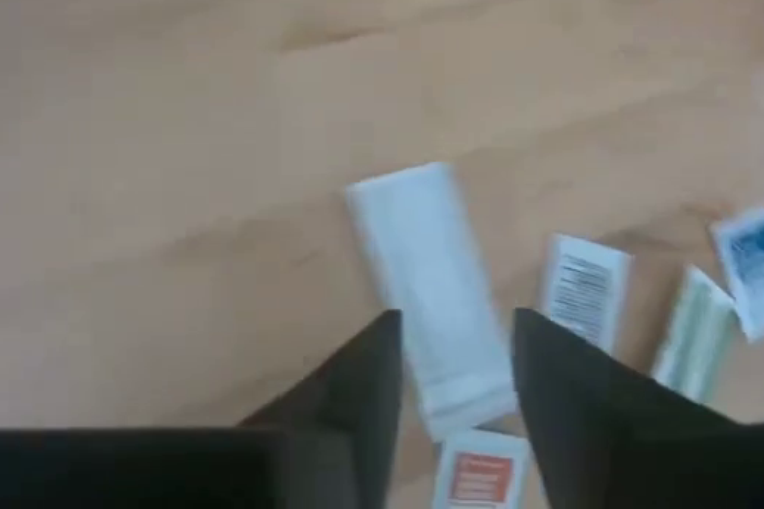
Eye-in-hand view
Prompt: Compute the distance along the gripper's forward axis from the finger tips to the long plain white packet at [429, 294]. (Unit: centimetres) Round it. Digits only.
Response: 4

